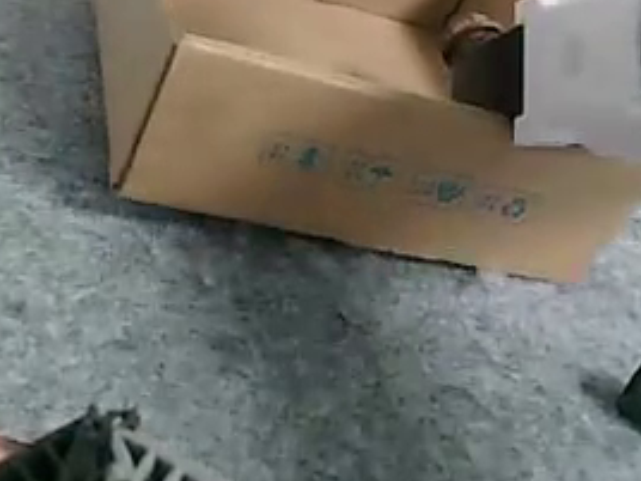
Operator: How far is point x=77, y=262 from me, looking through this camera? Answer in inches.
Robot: 11.1 inches
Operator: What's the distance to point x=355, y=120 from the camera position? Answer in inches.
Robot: 11.2 inches
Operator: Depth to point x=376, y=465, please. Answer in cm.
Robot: 26.5 centimetres
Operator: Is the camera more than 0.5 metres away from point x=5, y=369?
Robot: no
